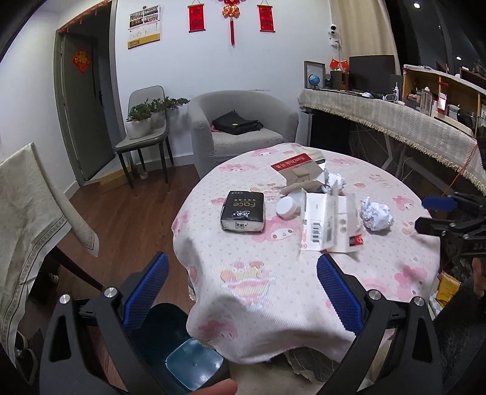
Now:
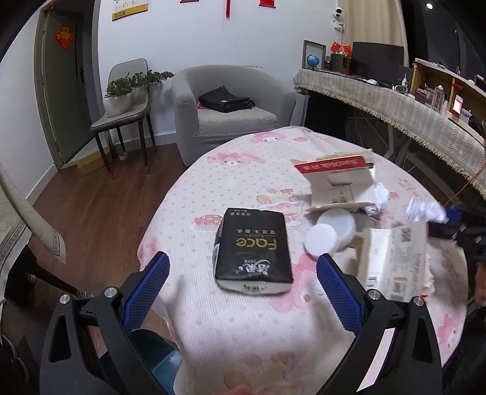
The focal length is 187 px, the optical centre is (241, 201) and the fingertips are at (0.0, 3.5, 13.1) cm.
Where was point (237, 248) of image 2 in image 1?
[233, 207]
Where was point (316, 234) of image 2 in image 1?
[282, 202]
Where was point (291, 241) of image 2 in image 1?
[269, 209]
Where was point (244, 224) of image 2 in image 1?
[238, 197]
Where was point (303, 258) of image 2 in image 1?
[275, 217]
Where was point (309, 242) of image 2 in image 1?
[278, 207]
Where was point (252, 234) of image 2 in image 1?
[242, 201]
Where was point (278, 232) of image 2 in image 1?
[257, 200]
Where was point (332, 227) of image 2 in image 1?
[292, 198]
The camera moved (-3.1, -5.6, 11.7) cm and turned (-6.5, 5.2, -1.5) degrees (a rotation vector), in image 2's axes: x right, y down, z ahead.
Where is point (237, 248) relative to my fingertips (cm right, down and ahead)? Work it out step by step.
In image 1: (233, 207)
Lens distortion: small
Without the rotation = (233, 207) rotated by (6.5, -5.2, 1.5) degrees = (216, 185)
Shift in y = 185 - 248 = -63 px
Pixels from centre = 185 - 201 = -16 px
Depth = (focal length * move down - pixels from centre * move ahead) / shift = (187 * (-5.6) - (-16) * 11.7) / (-63) = (-1047.2 - (-187.2)) / (-63) = -860 / (-63) = 13.7 cm
Right of the camera = (x - centre x) * depth / focal length = (237 - 241) * 13.7 / 187 = -0.3 cm
Down from the camera = (y - centre y) * depth / focal length = (248 - 201) * 13.7 / 187 = 3.4 cm
Offset = (right, down, depth) - fingertips = (-0.3, 3.4, 13.7) - (0.0, 3.5, 13.1) = (-0.3, -0.1, 0.6) cm
Between the fingers? maybe
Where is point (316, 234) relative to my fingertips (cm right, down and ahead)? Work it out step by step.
In image 1: (282, 202)
Lens distortion: too large to triangulate
Depth by eye ≈ 15.3 cm
Right of the camera ≈ 6.5 cm
Down from the camera ≈ 2.9 cm
Offset = (right, down, depth) - fingertips = (6.5, 2.9, 15.3) - (0.0, 3.5, 13.1) = (6.5, -0.6, 2.2) cm
Between the fingers? no
